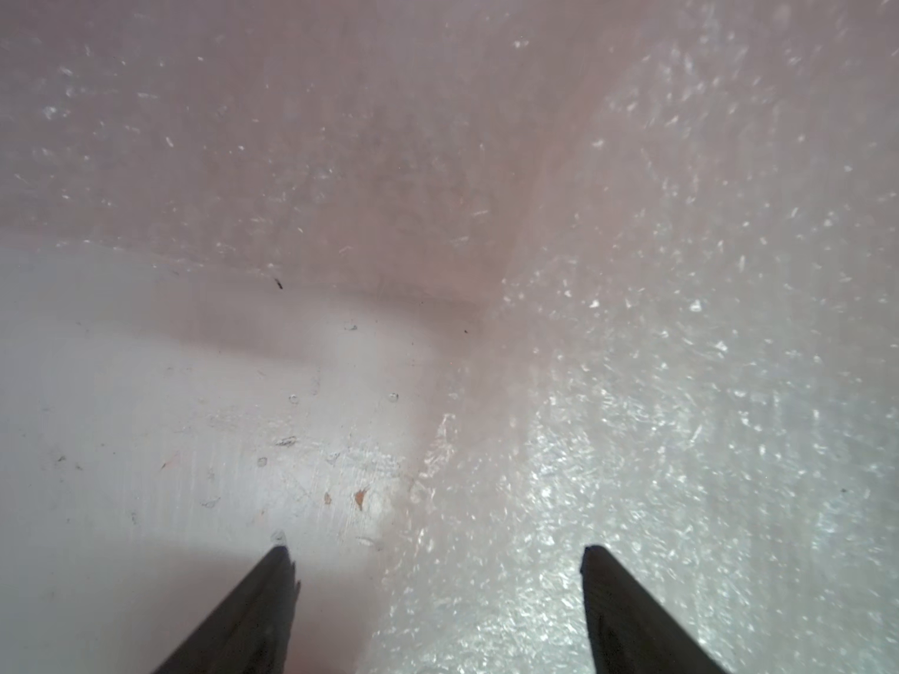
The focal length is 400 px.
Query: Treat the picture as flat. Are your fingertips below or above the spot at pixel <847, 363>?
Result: below
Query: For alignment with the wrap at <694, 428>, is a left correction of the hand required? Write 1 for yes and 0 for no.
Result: 0
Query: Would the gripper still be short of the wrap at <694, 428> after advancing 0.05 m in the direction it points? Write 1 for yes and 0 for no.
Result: 1
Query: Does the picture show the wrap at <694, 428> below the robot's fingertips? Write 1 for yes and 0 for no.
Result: 0
